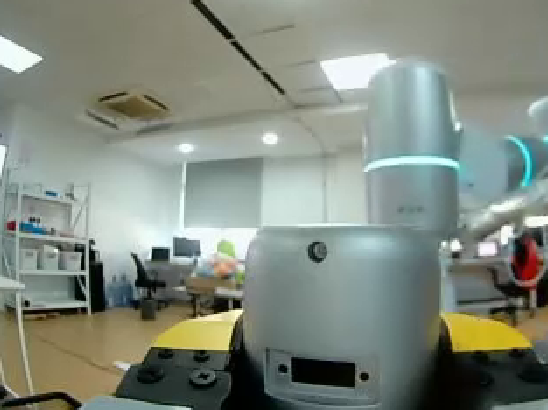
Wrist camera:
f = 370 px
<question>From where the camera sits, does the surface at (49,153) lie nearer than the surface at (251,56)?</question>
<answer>no</answer>
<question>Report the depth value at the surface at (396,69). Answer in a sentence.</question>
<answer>It's 0.34 m away.</answer>
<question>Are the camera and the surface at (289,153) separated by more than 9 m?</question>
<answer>no</answer>
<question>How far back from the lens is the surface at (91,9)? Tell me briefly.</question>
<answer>About 2.28 m from the camera.</answer>
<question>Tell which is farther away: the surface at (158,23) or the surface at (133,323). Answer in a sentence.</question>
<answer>I think the surface at (133,323).</answer>
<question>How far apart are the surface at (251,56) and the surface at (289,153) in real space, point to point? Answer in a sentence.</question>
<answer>That's roughly 2.67 m.</answer>
